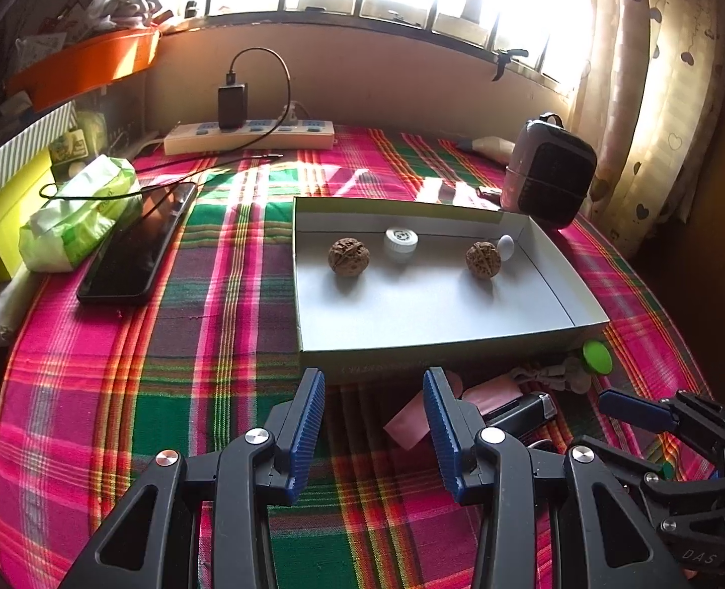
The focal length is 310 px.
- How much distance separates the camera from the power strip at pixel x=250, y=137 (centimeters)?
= 36.8
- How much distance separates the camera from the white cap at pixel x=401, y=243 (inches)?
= 9.4
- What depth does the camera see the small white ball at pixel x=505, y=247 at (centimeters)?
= 26.5
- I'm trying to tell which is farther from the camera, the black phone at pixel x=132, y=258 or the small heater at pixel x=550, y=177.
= small heater
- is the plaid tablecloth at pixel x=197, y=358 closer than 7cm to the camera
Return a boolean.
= false
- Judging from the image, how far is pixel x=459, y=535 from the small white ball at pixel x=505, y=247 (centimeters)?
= 23.8
